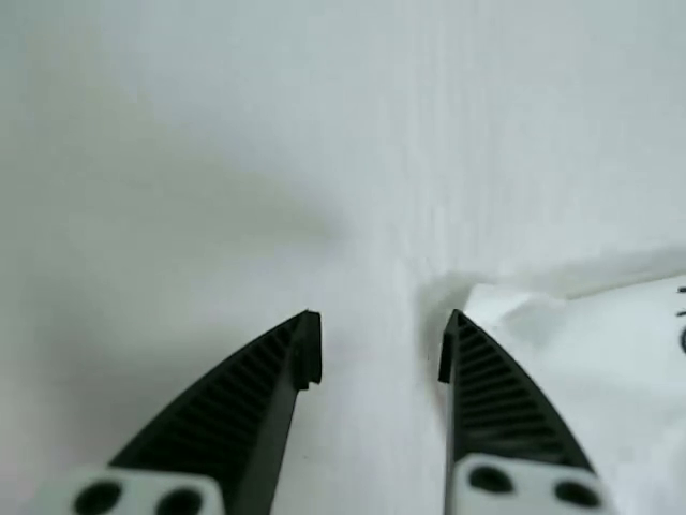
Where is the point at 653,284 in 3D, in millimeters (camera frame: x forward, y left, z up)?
(170, -109, -9)

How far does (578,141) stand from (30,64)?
20.1 cm

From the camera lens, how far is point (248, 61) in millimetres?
173

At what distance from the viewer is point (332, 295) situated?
0.602 feet

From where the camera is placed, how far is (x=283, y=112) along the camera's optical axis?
174 millimetres

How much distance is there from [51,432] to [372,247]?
0.16 m

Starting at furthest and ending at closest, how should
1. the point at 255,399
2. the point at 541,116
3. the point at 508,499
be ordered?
the point at 541,116
the point at 255,399
the point at 508,499

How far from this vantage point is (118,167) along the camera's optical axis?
0.18m

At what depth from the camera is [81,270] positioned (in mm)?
194

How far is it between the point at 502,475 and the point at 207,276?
0.455ft

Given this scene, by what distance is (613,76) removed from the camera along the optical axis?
0.524 ft

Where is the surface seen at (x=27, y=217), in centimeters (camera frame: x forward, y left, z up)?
(19.2, 12.5, 1.7)

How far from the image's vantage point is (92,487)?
0.07m

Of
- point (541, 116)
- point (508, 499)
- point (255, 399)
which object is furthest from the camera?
point (541, 116)

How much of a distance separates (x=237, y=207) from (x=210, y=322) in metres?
0.05

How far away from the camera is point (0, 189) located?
0.630 ft

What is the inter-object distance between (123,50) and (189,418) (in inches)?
5.74

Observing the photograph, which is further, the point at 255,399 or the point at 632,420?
the point at 632,420

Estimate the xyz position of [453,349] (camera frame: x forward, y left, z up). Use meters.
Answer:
(0.113, -0.026, -0.021)

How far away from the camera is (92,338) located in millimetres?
198

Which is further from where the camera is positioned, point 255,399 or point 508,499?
point 255,399

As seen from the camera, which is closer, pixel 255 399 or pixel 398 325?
pixel 255 399

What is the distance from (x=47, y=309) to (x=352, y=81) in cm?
15.1
